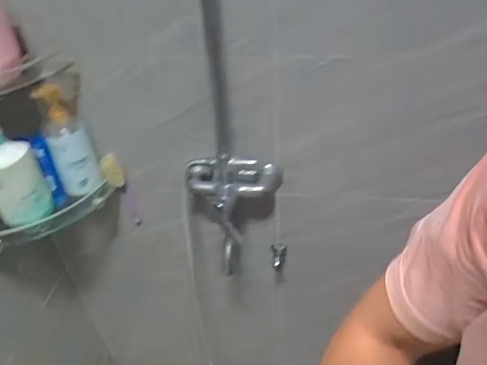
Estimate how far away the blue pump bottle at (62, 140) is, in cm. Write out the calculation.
Edge pixels: (48, 84), (87, 193)
Physical size ≈ 22.7 cm
Apparent size = √((87 − 48)² + (193 − 84)²) = 116 px
Focal length ≈ 400 px
Distance = focal length × physical size ÷ apparent size = 400 × 22.7 ÷ 116 = 78.3 cm
